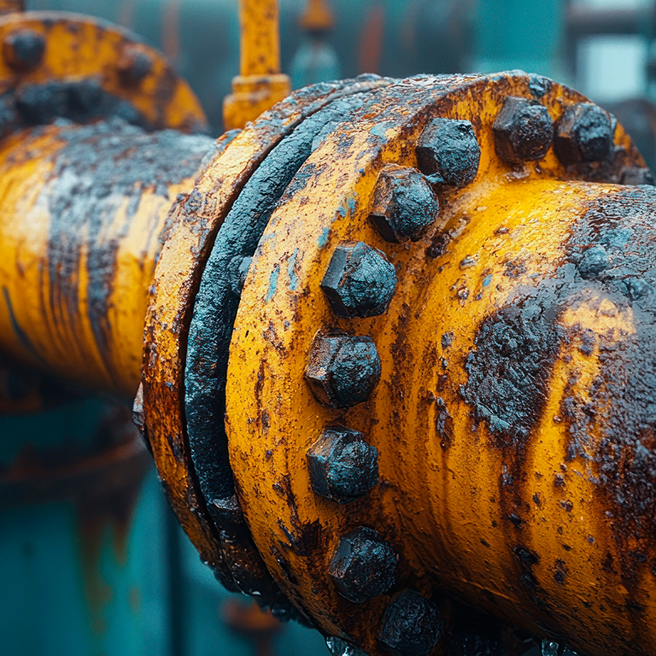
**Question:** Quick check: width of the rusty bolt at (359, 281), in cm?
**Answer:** 4.1cm

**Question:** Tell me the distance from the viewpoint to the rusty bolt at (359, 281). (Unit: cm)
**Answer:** 74.6cm

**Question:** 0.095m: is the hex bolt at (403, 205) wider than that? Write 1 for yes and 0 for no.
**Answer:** 0

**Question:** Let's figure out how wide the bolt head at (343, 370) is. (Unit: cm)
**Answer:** 4.3cm

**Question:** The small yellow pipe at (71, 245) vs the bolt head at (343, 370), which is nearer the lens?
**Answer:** the bolt head

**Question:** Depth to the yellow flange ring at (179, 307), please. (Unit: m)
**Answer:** 0.814m

